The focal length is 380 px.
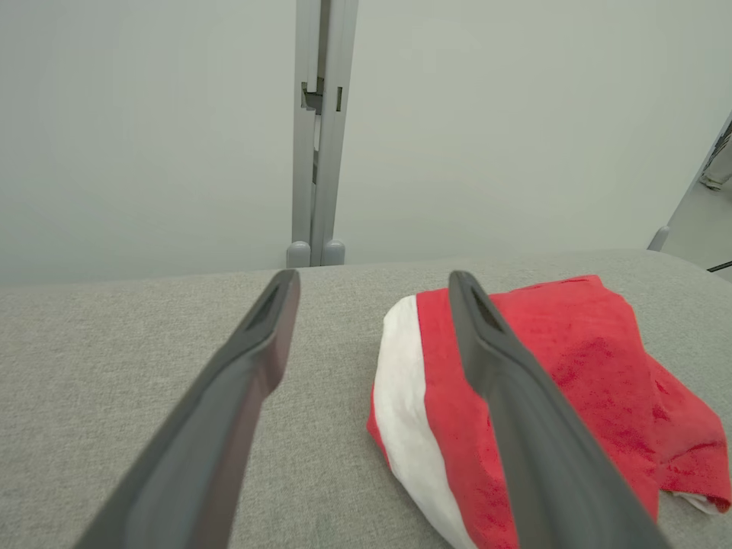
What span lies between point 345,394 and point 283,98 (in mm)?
445

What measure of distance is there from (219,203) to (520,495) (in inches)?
23.20

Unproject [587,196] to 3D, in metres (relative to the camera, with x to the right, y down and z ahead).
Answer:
(0.505, -0.178, 0.835)

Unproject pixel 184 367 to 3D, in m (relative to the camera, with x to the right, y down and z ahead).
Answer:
(-0.118, 0.061, 0.242)

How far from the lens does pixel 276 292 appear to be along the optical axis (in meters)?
0.095

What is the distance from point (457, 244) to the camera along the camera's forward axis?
780mm

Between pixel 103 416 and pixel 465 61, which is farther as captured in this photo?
pixel 465 61

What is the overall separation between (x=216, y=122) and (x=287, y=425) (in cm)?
45.1

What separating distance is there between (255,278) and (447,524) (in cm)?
25.6

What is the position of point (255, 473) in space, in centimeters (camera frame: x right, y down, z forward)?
(-5.7, 10.3, 19.2)

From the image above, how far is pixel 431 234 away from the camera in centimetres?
74.4

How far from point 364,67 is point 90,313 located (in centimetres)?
46.6

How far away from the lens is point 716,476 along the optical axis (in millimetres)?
203

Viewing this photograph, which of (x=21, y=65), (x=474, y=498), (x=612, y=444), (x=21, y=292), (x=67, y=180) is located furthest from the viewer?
(x=67, y=180)

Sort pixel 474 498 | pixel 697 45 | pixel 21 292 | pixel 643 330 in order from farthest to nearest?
pixel 697 45 > pixel 643 330 > pixel 21 292 > pixel 474 498

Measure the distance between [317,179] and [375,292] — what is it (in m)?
0.329

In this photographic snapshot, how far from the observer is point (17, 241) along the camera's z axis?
0.508 meters

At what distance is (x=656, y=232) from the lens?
3.314 ft

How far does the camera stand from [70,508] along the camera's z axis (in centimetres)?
16.7

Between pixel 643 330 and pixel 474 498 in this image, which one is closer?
pixel 474 498

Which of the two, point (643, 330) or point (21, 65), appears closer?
point (643, 330)

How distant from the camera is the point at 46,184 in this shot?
1.586 feet

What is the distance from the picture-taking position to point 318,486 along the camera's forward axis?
0.628 feet
